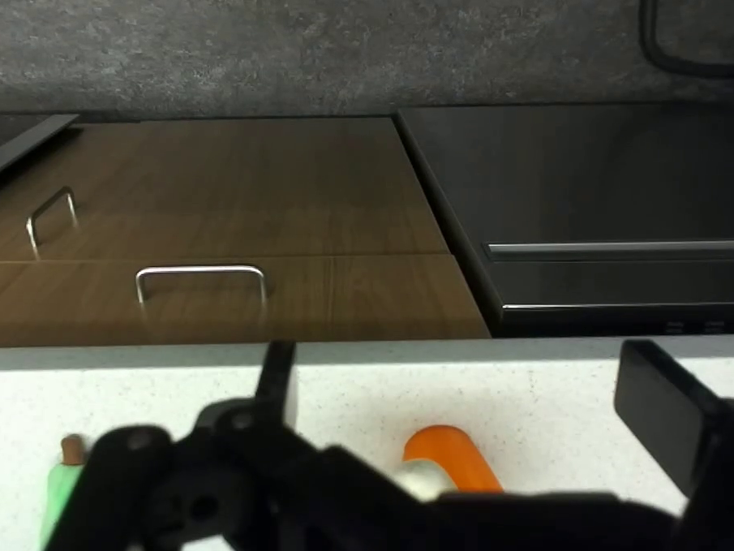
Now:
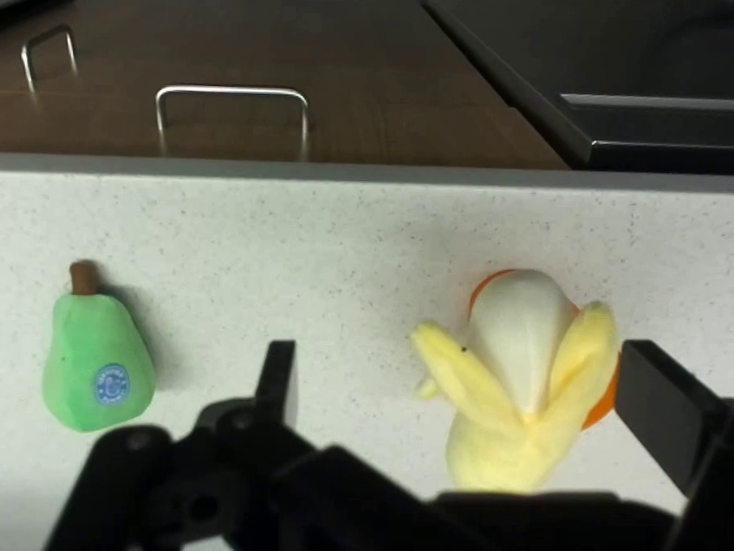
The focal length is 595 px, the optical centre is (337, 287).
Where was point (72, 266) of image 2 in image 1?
[63, 440]
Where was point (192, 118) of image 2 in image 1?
[169, 286]
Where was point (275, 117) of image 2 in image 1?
[239, 281]
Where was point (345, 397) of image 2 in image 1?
hidden
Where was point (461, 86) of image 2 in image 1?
[411, 227]
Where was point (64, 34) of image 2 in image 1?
[65, 196]
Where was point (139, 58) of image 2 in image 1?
[131, 210]
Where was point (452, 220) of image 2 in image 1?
[379, 390]
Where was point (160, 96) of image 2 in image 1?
[139, 276]
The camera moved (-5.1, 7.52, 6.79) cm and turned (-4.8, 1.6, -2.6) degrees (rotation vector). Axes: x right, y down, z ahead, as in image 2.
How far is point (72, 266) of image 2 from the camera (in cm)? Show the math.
In image 1: (63, 440)
Lens distortion: small
Corrected for the turn = (63, 440) rotated by (4.8, -1.6, 2.6) degrees = (42, 377)
Disparity in y = 377 − 266 = 111 px
Pixels from centre = 377 − 287 = 90 px
Depth = (focal length × move down − pixels from centre × move ahead) / disparity = (595 × 7.52 − 90 × 6.79) / 111 = (4474.4 − 611.1) / 111 = 3863.3 / 111 = 34.8 cm
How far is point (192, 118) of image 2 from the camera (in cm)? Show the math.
In image 1: (169, 286)
Lens distortion: small
Corrected for the turn = (169, 286) rotated by (4.8, -1.6, 2.6) degrees = (152, 228)
Disparity in y = 228 − 118 = 110 px
Pixels from centre = 228 − 287 = -59 px
Depth = (focal length × move down − pixels from centre × move ahead) / disparity = (595 × 7.52 − (-59) × 6.79) / 110 = (4474.4 − (-400.61)) / 110 = 4875.01 / 110 = 44.3 cm
